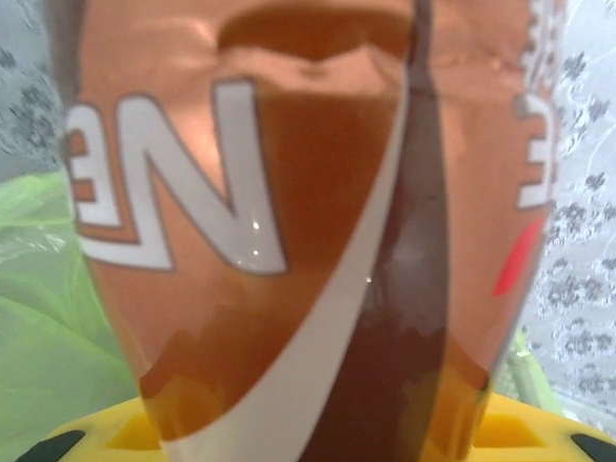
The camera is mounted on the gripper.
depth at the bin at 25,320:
206 millimetres
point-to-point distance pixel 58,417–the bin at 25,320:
73 millimetres
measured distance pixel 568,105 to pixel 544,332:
258 millimetres
